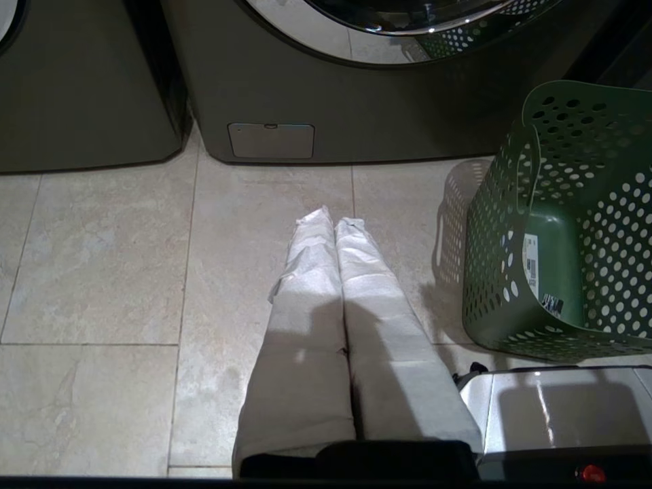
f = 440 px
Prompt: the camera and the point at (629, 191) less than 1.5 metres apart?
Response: Yes.

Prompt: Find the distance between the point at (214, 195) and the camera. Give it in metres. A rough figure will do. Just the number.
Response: 0.94

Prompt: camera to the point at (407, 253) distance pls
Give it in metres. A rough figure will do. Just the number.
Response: 0.92

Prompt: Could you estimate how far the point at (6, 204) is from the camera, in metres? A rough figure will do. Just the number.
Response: 0.90

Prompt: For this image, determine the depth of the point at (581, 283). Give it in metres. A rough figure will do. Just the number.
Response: 0.88

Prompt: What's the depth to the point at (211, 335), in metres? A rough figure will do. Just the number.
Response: 0.83

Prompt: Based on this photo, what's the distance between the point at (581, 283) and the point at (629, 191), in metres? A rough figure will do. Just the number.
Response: 0.19

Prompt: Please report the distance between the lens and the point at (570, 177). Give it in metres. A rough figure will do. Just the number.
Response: 0.87

